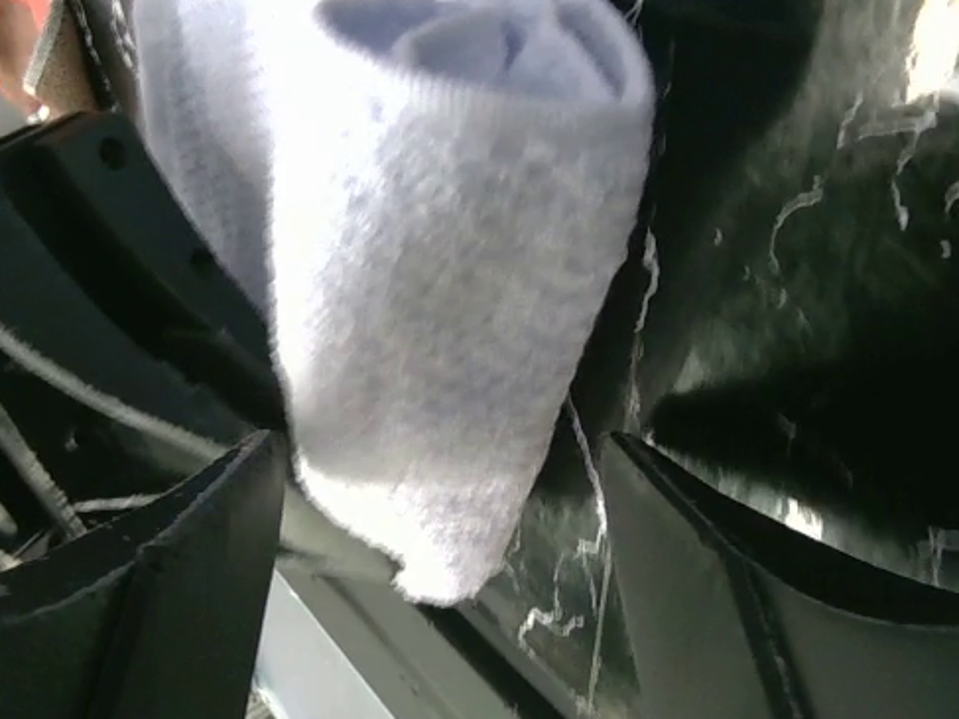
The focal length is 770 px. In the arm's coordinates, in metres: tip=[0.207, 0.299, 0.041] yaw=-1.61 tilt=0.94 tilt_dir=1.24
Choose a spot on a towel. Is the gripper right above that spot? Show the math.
Towel: at (396, 115)
Where the gripper would land: (441, 449)
Gap right in the image ≈ -0.001 m
Gap up in the image ≈ 0.067 m
Image right, in the arm's axes = (cos(yaw), sin(yaw)) = (cos(-1.61), sin(-1.61)) = (-0.039, -0.999)
Image up, in the arm's axes = (-sin(yaw), cos(yaw)) = (0.999, -0.039)
Move = gap right × image right + gap up × image up = -0.001 × (-0.039, -0.999) + 0.067 × (0.999, -0.039) = (0.067, -0.002) m
Goal = tip + move = (0.207, 0.299) + (0.067, -0.002) = (0.274, 0.297) m
Distance to move = √(0.067² + (-0.002)²) = 0.067 m
Lined up (within 0.02 m)? 0.067 ≥ 0.02, so no
